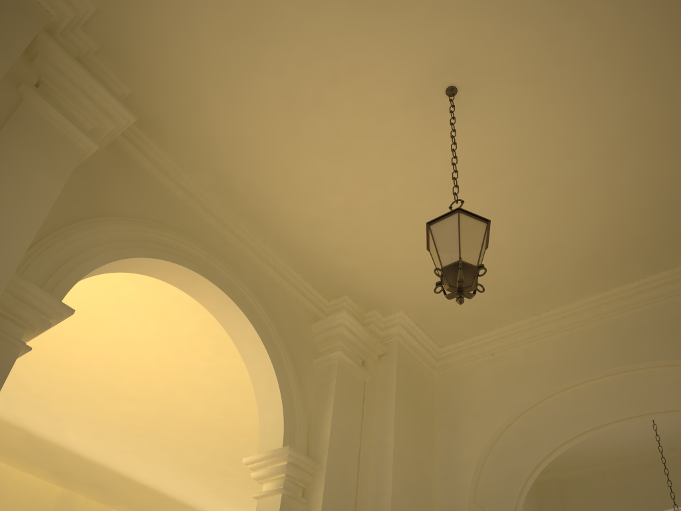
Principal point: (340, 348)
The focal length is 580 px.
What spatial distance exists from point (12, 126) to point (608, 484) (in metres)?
10.5

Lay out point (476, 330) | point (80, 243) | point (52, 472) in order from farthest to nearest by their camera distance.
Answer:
point (52, 472) > point (476, 330) > point (80, 243)

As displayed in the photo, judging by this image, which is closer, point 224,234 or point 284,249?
point 224,234

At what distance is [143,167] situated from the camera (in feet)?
19.6

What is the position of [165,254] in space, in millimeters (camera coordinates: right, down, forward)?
(-1724, -924, 5730)

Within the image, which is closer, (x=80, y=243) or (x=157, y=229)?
(x=80, y=243)

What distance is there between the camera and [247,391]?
1002 cm

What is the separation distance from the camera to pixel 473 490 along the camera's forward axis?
7180 mm

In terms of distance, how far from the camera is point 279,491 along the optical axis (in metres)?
5.99

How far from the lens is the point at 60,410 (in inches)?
442

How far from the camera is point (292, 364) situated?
6.88 meters

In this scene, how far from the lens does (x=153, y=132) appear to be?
5906 mm

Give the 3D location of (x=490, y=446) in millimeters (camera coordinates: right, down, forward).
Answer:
(1900, 1237, 7379)

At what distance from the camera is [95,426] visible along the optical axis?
11648mm

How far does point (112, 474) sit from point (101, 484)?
89 cm

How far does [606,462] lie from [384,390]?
5.60 meters

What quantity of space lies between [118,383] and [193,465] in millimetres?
3269

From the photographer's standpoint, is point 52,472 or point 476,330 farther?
point 52,472

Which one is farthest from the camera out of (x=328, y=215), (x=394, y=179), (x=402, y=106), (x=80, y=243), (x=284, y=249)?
(x=284, y=249)

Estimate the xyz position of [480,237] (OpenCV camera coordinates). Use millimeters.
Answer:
(953, -752, 3963)

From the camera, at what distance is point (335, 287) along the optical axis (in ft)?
24.8

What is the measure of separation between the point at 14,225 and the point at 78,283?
4.07 metres

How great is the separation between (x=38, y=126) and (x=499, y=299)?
537 cm
